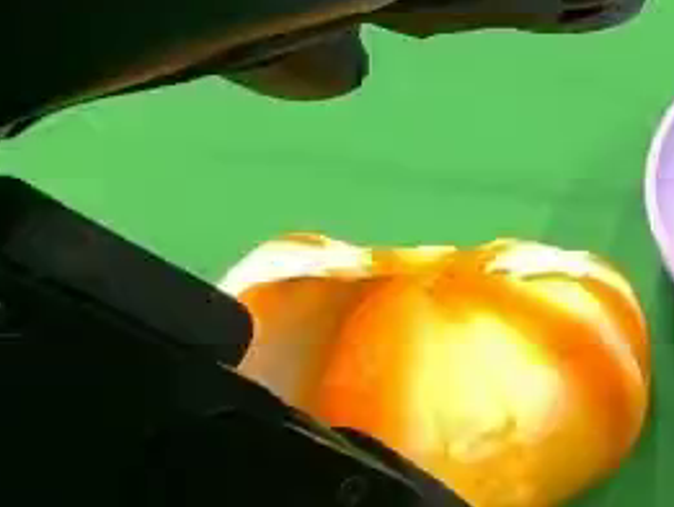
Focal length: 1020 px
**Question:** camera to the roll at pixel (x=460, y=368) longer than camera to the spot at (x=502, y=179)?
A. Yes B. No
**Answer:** B

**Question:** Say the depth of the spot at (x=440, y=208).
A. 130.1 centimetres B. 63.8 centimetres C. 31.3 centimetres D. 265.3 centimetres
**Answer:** C

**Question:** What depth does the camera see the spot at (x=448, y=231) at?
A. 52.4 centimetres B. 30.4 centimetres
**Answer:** B

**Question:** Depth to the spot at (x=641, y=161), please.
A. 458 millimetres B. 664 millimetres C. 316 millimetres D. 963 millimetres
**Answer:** C

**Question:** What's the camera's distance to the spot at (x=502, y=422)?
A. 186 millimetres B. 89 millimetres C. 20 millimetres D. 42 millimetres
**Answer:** A

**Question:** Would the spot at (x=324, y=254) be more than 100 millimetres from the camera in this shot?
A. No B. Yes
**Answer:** B

